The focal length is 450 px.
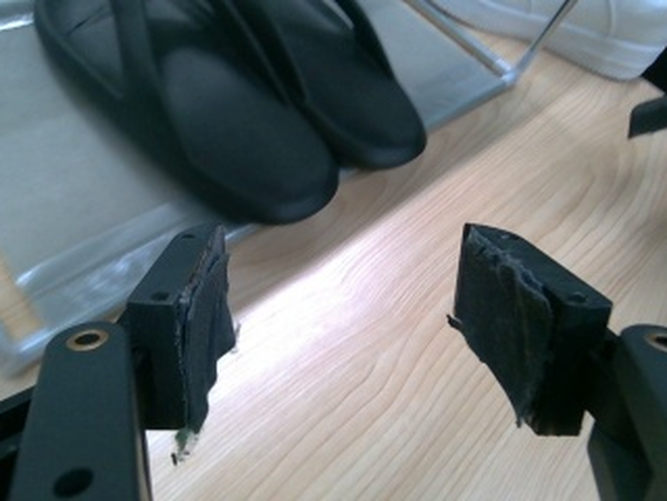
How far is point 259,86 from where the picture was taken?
0.298m

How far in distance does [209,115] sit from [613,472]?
0.857 ft

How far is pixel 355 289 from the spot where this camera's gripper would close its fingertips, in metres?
0.168

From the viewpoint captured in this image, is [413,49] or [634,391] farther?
[413,49]

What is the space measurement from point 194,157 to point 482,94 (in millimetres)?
282

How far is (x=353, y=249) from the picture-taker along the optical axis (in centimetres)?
29.6

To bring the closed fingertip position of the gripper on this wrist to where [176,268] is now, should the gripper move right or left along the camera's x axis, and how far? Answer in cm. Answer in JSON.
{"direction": "left", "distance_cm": 3.0}

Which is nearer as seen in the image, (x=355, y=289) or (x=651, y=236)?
(x=355, y=289)

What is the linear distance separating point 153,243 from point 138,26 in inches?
5.26

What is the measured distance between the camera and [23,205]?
0.242 metres

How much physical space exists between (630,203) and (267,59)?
0.328 meters

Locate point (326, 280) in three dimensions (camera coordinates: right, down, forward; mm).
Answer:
(-5, 18, 278)

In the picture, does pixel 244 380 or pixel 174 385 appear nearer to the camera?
pixel 174 385

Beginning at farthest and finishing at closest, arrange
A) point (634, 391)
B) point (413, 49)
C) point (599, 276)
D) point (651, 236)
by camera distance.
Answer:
1. point (413, 49)
2. point (651, 236)
3. point (599, 276)
4. point (634, 391)

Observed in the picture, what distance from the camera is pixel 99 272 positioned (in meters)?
0.232

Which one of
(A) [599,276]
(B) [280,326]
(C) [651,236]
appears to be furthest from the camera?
(C) [651,236]

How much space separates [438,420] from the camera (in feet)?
0.828

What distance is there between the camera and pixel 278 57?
301mm

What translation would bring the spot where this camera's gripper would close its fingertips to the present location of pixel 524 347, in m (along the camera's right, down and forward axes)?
(0.033, 0.010, -0.031)

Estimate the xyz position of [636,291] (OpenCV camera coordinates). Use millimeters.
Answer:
(223, 30, 351)

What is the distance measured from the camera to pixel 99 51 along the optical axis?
28.2cm

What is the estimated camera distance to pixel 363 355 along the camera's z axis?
10.20 inches

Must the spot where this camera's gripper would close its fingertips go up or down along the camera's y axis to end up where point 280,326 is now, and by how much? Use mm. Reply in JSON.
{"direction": "down", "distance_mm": 35}

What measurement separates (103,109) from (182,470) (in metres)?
0.219

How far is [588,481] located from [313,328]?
0.173 metres

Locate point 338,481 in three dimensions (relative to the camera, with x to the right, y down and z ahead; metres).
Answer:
(0.002, 0.112, 0.221)

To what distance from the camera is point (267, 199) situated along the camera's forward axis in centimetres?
25.2
